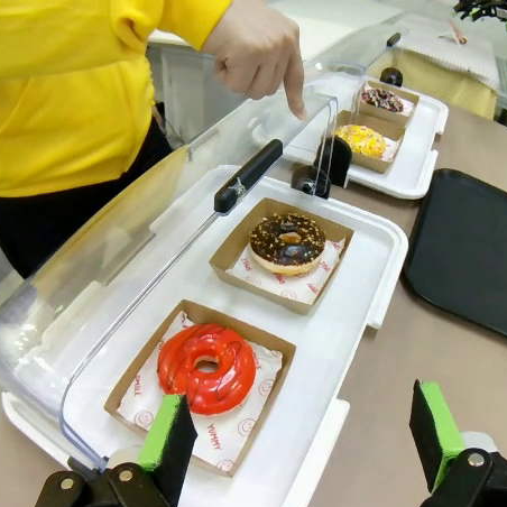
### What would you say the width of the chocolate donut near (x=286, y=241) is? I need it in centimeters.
About 9.0 cm.

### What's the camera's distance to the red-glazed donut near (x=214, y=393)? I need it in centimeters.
About 34.5 cm.

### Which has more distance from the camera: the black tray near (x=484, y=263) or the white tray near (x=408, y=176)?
The white tray.

